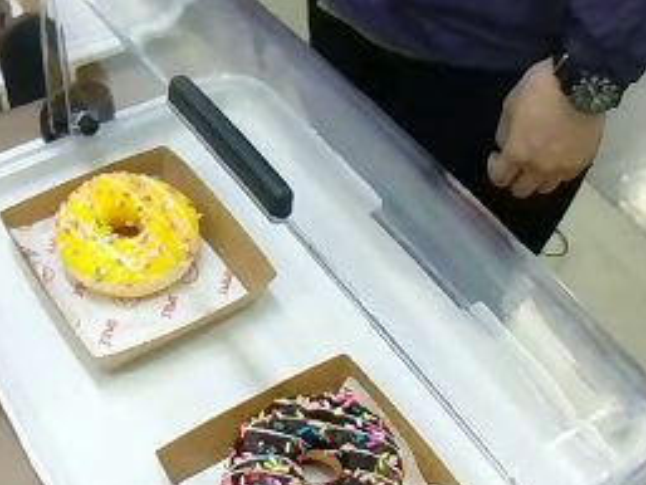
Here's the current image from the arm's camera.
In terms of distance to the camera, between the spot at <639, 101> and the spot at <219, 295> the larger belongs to the spot at <639, 101>.
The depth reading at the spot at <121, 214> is 57.8 cm.
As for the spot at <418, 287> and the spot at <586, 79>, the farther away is the spot at <586, 79>.
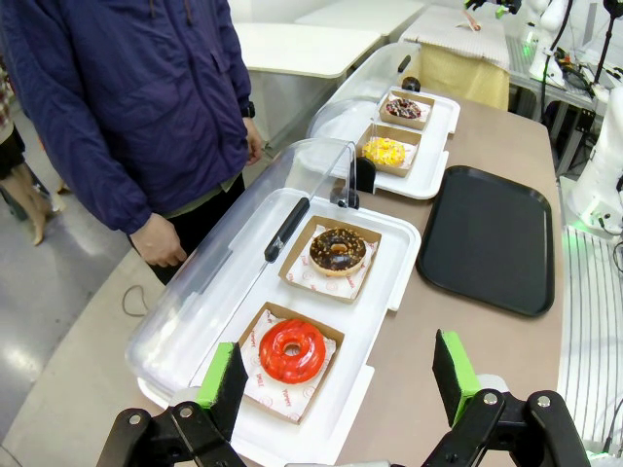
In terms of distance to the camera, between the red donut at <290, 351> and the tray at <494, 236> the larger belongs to the tray.
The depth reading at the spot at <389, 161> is 72.9 cm.
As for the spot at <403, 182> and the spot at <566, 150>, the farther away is the spot at <566, 150>.
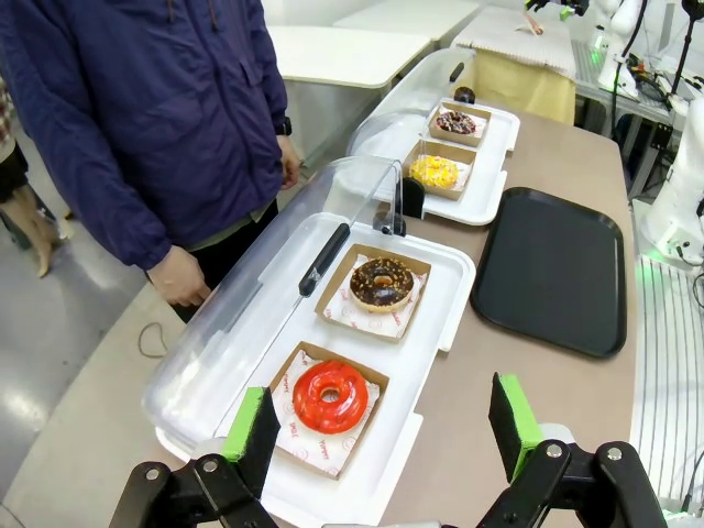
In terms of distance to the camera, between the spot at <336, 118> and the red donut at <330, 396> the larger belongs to the spot at <336, 118>.
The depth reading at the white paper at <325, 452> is 44.7 cm.
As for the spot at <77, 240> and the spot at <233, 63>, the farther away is the spot at <77, 240>.
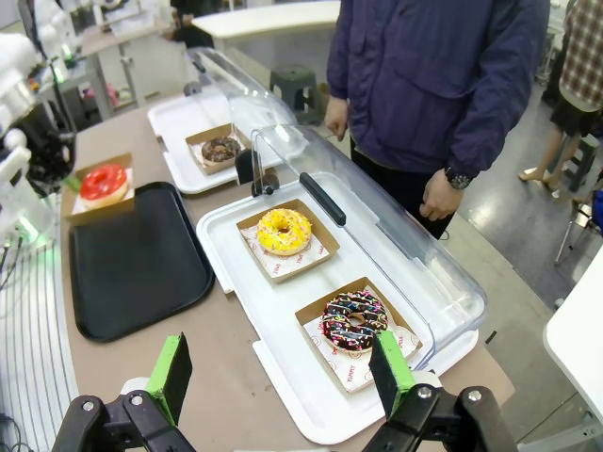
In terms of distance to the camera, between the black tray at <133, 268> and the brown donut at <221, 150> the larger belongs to the brown donut.
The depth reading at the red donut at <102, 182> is 51.1 cm.
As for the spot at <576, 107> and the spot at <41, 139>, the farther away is the spot at <576, 107>.
